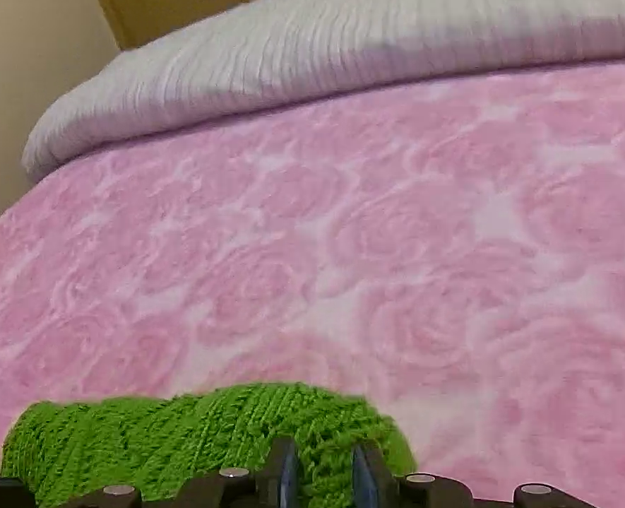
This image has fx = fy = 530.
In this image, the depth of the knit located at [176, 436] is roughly 17.2 centimeters.
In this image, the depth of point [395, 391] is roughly 26.6 centimeters.
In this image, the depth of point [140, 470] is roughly 16.7 centimeters.
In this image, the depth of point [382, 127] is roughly 60.1 centimeters.
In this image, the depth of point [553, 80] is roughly 59.2 centimeters.
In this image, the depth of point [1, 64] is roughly 174.2 centimeters.
